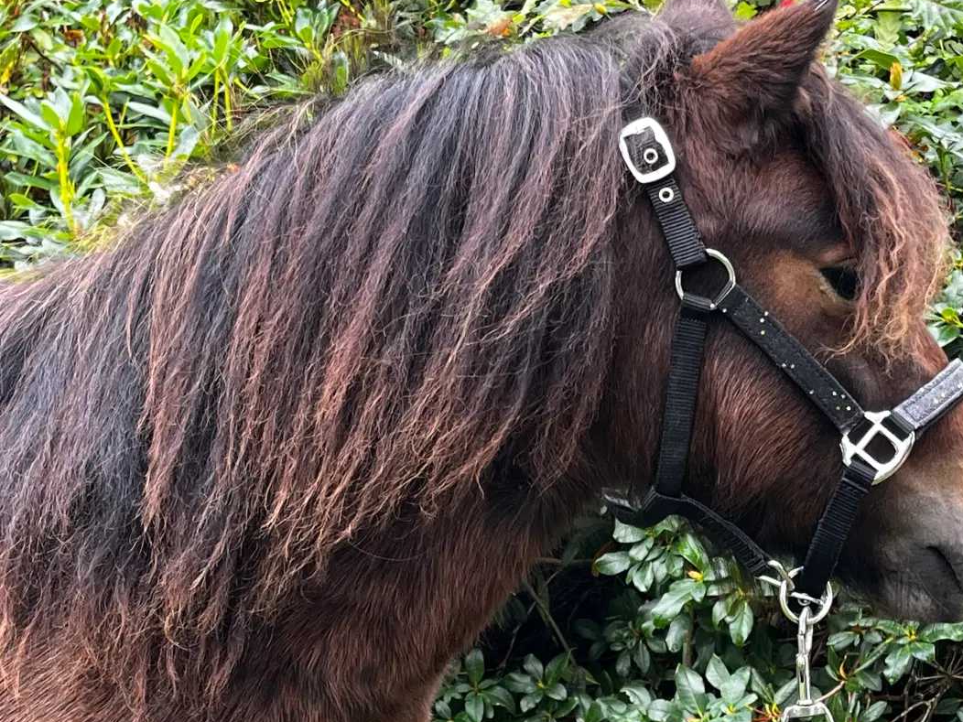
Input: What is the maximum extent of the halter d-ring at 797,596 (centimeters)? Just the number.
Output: 5.0
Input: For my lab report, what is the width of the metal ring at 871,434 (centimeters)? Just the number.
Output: 4.4
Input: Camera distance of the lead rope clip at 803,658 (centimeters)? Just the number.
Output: 89.6
